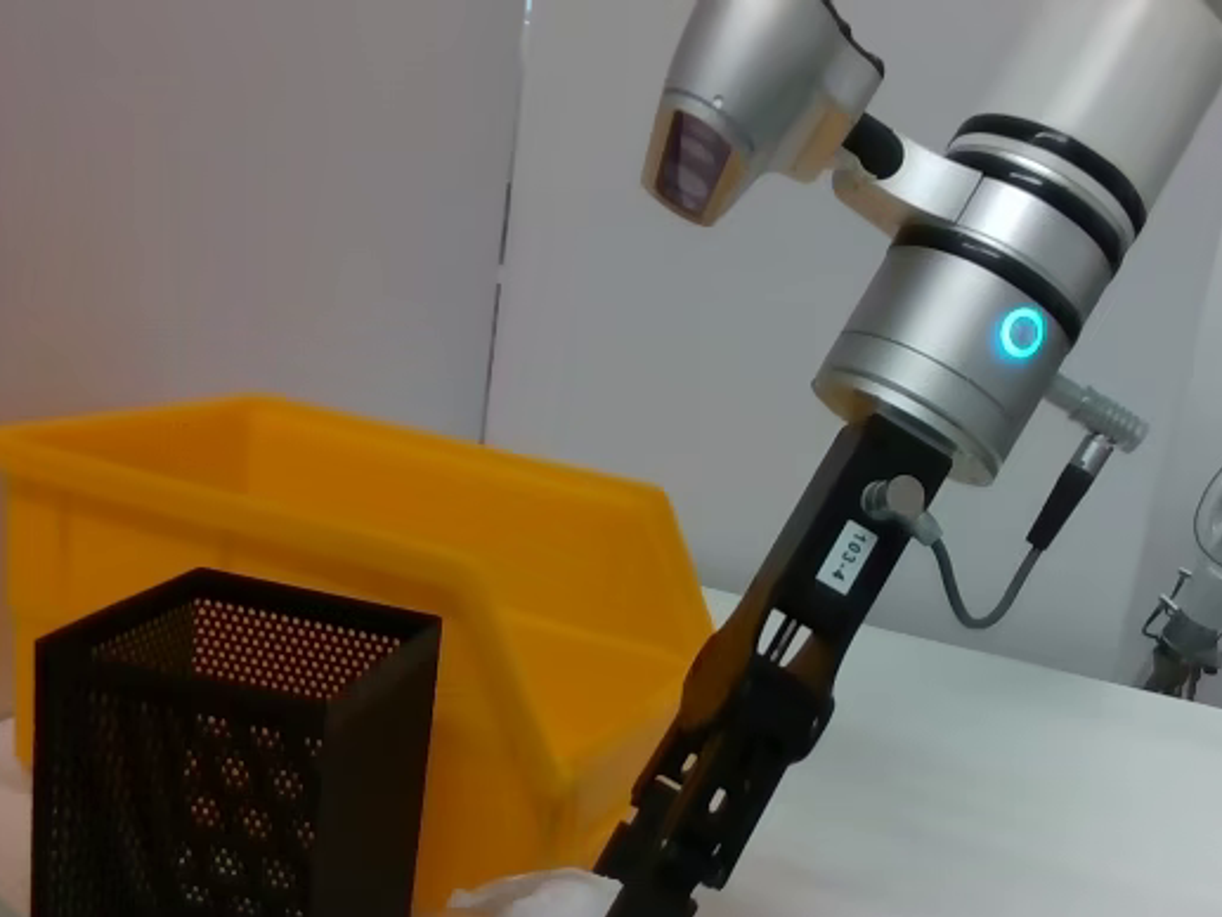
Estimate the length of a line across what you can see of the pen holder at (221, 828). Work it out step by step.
True size: about 9.9 cm
Edge pixels: (31, 818), (416, 863)
Apparent size = sqrt((416 - 31)^2 + (863 - 818)^2) = 388 px
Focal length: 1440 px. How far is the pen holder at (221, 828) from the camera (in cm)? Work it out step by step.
Distance = focal length * true size / apparent size = 1440 * 9.9 / 388 = 36.7 cm
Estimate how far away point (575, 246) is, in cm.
86.0
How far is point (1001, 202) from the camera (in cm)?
36.4
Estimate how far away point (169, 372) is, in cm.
58.9
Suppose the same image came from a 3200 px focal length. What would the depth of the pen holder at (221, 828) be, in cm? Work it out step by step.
Distance = focal length * true size / apparent size = 3200 * 9.9 / 388 = 81.6 cm
